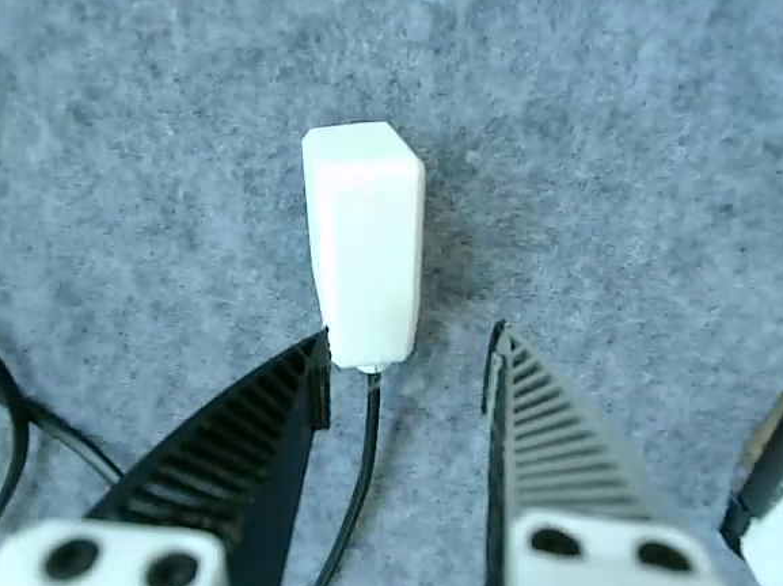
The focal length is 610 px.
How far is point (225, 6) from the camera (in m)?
0.133
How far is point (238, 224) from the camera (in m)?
0.154
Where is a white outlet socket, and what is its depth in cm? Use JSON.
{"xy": [364, 232], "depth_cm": 11.7}
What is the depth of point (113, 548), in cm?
7.3
